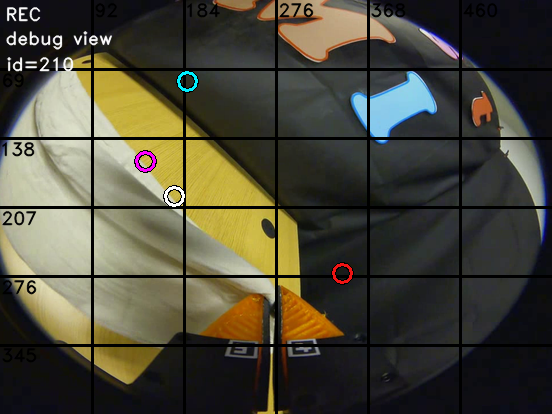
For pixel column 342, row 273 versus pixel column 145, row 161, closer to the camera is pixel column 145, row 161.
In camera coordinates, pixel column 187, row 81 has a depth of 301 millimetres.
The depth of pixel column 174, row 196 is 259 millimetres.
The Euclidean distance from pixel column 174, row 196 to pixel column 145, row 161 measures 85 millimetres.
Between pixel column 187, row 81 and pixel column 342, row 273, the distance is 879 millimetres.
